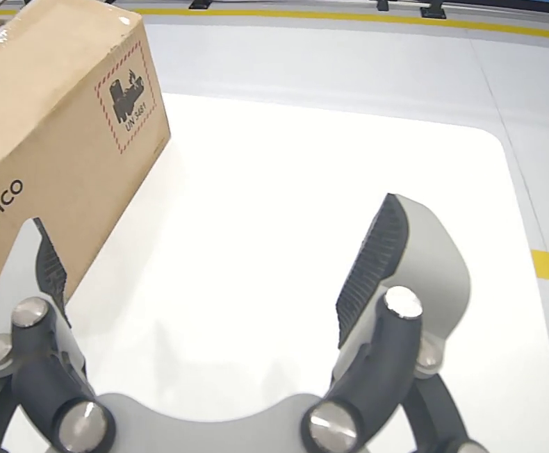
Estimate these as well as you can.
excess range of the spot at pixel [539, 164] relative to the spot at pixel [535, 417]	1.06 m.
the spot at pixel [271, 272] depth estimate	0.34 m.
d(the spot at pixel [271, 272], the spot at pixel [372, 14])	2.21 m.
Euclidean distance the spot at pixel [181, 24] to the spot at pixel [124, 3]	0.65 m.
